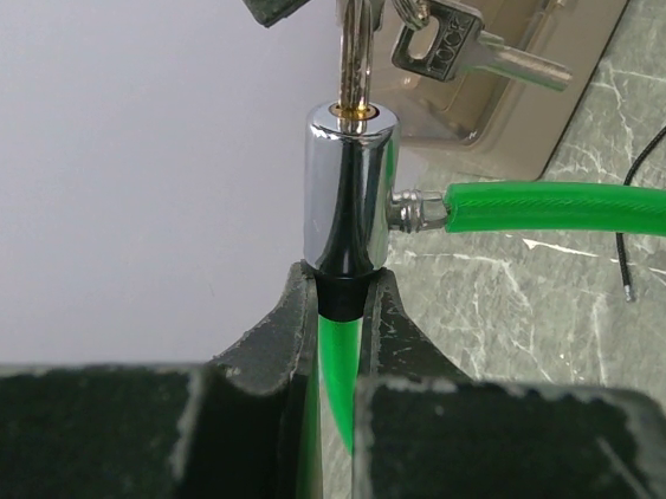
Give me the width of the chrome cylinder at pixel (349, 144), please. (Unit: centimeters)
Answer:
Roughly 2.0 cm.
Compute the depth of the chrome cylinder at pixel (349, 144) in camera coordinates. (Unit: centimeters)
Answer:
Estimated at 10.9 cm.
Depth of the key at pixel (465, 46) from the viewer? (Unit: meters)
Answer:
About 0.112 m.
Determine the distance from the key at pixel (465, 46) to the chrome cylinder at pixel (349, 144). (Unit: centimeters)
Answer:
Looks like 3.4 cm.
